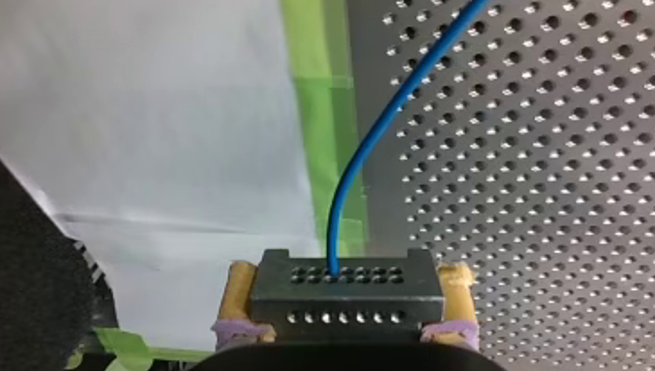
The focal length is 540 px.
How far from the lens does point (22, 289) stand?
20.59 inches

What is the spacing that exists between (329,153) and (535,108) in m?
0.143

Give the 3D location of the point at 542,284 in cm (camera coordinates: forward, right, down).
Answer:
(43.6, 17.6, 8.1)

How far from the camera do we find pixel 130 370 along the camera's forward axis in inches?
26.09

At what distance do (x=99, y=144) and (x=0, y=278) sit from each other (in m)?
0.173

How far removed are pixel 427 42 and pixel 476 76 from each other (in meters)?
0.037

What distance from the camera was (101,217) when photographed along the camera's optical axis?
0.527 metres

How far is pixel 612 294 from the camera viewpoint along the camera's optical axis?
42.8cm

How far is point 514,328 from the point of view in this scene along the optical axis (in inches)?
18.84

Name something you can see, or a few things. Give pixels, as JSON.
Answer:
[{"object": "black connector", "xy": [345, 285]}, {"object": "blue cable", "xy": [381, 126]}]

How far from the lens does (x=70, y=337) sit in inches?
22.06

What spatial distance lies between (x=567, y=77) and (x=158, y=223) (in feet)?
1.192

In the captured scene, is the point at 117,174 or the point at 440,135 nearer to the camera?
the point at 440,135

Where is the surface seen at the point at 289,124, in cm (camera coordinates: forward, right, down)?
(38.8, -2.7, -4.3)

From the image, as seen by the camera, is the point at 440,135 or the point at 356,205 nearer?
the point at 440,135

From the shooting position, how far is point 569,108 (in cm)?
33.5

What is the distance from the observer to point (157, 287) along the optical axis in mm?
568

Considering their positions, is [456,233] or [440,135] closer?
[440,135]
